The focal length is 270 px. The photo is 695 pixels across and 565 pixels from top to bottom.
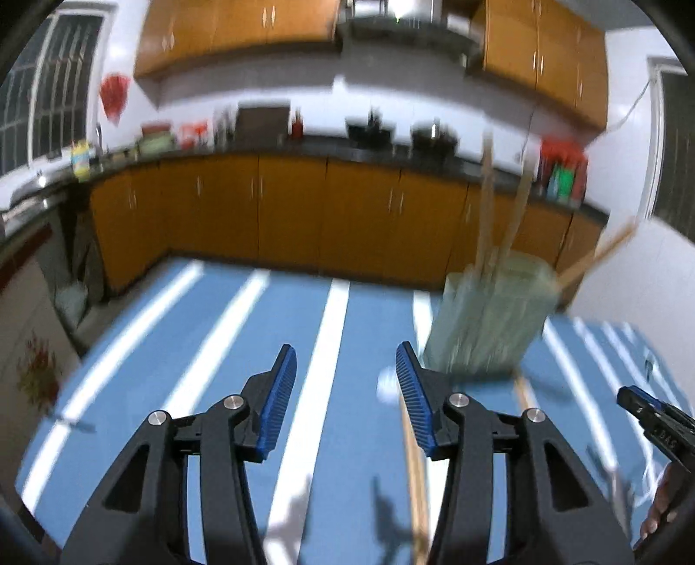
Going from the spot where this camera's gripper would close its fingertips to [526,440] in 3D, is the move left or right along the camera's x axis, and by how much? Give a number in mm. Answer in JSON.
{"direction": "right", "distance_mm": 53}

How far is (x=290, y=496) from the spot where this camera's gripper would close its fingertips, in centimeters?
14.8

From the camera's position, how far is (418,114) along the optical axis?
1527 mm

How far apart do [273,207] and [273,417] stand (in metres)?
1.445

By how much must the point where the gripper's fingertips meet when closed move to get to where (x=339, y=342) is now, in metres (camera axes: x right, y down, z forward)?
(-0.009, 0.040, 0.197)

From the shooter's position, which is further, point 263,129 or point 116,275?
point 263,129

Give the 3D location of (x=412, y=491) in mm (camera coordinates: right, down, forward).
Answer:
(57, 180, 174)

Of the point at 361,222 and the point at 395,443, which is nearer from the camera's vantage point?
the point at 395,443

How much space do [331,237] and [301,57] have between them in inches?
53.28

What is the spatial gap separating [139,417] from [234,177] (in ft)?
4.610

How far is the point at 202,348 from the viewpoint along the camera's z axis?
281mm

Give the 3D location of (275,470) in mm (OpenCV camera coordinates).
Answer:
(-60, 159, 181)

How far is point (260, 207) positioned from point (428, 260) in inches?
39.22

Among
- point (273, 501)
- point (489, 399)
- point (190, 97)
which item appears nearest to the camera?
point (273, 501)

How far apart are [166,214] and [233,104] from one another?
95.5 cm

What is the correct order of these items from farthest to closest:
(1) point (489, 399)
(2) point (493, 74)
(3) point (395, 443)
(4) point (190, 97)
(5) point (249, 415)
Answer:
(4) point (190, 97)
(2) point (493, 74)
(1) point (489, 399)
(3) point (395, 443)
(5) point (249, 415)

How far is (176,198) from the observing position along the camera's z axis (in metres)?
1.397

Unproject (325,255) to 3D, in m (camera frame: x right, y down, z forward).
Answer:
(-0.122, -0.151, 1.528)

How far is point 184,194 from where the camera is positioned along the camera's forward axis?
1381 millimetres

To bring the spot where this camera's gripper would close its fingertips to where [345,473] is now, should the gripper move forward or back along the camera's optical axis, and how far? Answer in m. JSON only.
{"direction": "forward", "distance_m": 0.057}

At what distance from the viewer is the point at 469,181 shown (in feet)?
4.014

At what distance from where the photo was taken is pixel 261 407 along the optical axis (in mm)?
76

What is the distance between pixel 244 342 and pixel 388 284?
4.409ft

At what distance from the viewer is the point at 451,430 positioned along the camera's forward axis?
6.6 centimetres

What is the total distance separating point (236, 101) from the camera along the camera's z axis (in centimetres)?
154.7

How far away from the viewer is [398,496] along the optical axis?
0.170m
